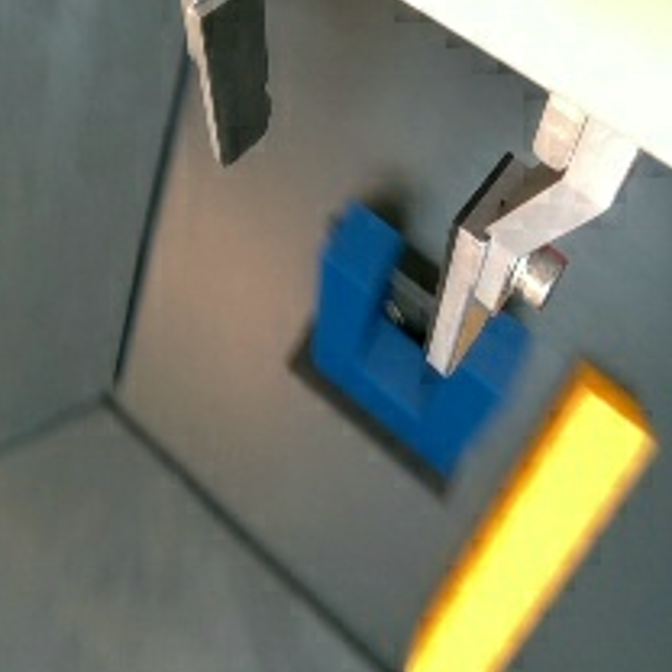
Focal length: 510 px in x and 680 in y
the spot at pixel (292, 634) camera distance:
0.402 meters.
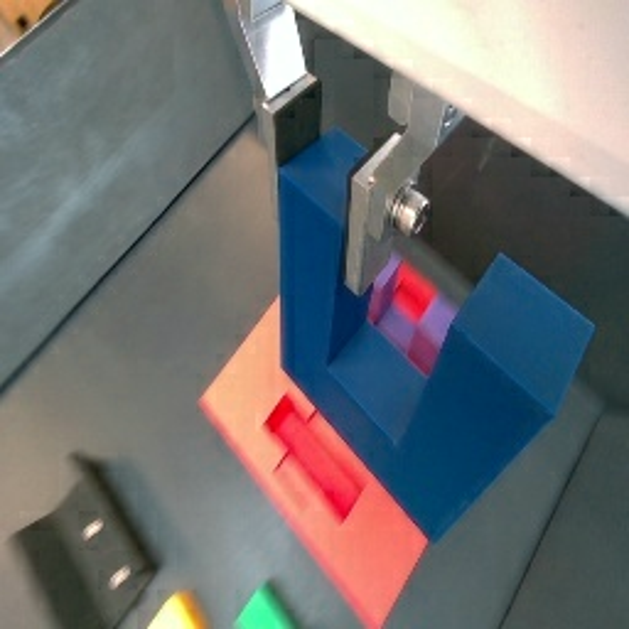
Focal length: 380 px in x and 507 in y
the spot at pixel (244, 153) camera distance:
0.563 meters.
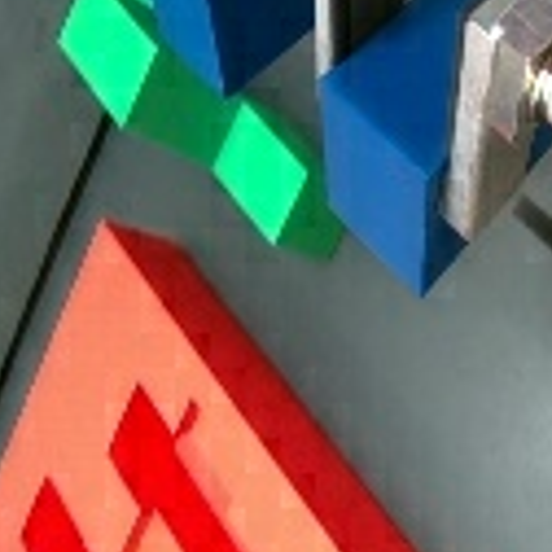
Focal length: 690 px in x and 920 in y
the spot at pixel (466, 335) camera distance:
0.299 meters.
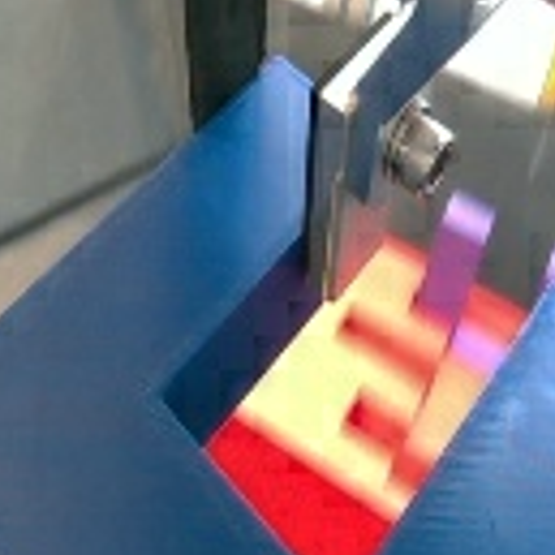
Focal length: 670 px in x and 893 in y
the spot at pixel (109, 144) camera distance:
0.610 meters.
